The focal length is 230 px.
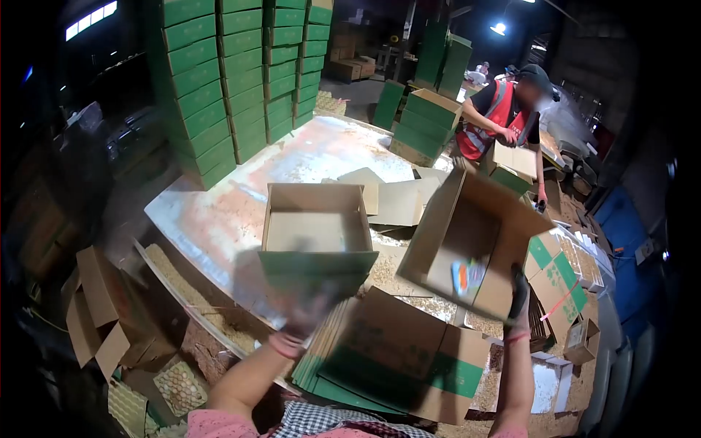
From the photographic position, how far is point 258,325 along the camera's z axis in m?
0.676

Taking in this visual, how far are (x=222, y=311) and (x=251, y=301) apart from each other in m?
0.208

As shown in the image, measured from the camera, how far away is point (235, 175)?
93.0 centimetres

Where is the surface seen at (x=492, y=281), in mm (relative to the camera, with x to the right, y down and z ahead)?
(281, 123, 334)

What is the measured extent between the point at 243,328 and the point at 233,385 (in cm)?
45.7

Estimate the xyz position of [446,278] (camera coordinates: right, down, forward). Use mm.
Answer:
(188, 112, 357)

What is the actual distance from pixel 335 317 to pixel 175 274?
2.261 ft

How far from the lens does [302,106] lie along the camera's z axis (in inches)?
44.62

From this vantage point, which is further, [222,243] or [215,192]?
[215,192]

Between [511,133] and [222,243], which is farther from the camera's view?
[511,133]

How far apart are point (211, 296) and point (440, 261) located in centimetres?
78.1

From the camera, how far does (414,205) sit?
788 mm

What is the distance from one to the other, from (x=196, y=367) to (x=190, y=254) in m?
0.917

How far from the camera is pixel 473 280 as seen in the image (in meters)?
0.350

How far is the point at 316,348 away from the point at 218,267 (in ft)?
1.326

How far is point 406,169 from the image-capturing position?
3.605ft

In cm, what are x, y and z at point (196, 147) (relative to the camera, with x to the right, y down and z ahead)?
(-54.5, -25.6, 69.2)

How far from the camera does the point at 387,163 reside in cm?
110.6

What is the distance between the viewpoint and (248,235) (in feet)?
2.426

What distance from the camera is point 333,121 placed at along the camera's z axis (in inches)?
52.76
